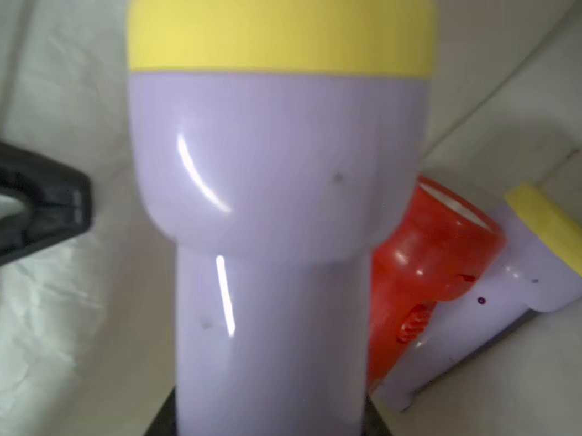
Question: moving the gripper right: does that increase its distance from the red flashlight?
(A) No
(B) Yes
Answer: A

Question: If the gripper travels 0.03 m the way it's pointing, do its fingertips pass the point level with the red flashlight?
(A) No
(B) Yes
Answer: A

